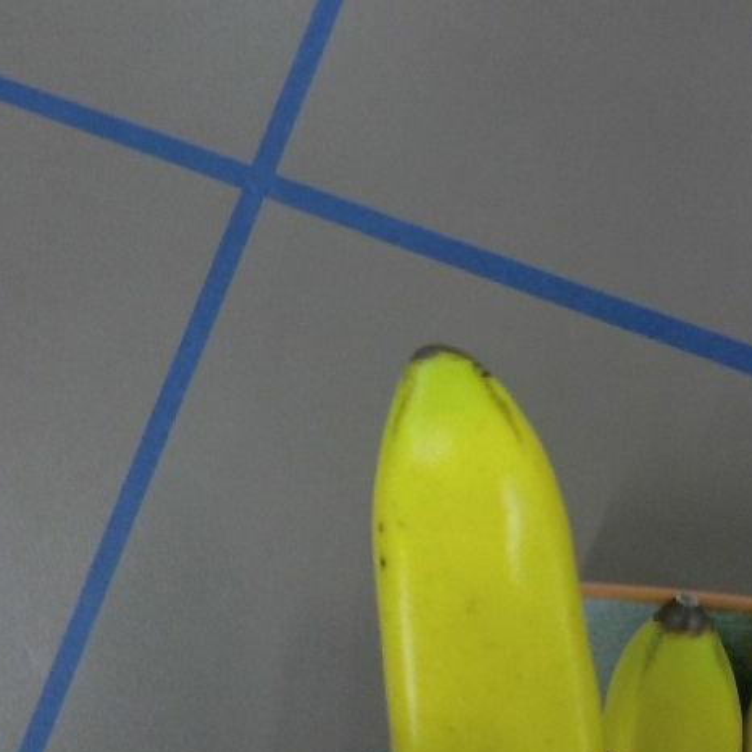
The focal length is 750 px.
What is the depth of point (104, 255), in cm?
30.5
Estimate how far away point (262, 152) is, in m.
0.296
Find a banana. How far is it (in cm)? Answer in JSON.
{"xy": [491, 676], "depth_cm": 12.4}
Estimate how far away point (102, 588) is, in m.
0.301
